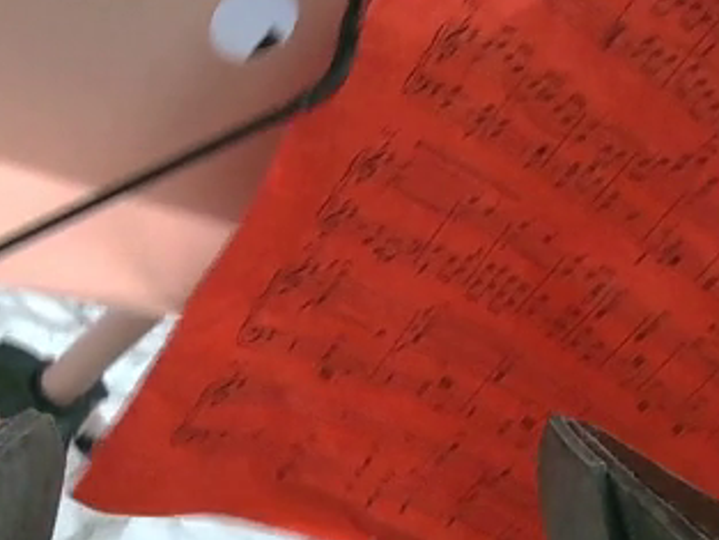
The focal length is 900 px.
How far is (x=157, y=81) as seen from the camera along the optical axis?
204 millimetres

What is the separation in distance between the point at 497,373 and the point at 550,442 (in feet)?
0.362

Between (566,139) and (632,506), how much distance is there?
135 millimetres

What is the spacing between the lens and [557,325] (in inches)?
9.77

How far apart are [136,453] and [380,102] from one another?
0.368 feet

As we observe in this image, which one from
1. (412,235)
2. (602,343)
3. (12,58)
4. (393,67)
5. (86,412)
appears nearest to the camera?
(12,58)

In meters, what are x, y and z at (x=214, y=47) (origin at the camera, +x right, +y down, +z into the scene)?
(-0.032, -0.049, 0.203)

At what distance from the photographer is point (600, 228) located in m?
0.236

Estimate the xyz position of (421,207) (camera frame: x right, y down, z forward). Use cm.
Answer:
(1.5, -1.5, 22.7)

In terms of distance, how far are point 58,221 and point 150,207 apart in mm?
27

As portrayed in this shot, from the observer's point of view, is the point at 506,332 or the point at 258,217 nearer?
the point at 258,217

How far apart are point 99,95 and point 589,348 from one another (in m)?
0.146

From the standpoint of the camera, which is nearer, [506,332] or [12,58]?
[12,58]

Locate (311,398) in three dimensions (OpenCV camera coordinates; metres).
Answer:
(-0.014, 0.036, 0.249)

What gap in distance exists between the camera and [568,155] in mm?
225

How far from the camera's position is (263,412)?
24.7 cm

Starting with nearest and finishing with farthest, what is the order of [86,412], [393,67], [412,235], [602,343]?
[393,67] < [412,235] < [602,343] < [86,412]

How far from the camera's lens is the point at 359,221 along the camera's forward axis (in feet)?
0.741

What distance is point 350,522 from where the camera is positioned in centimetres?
27.4

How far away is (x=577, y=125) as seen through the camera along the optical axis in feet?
0.729

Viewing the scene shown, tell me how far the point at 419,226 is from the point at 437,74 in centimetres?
3.9

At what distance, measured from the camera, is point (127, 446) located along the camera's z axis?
236mm

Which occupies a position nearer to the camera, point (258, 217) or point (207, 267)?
point (258, 217)
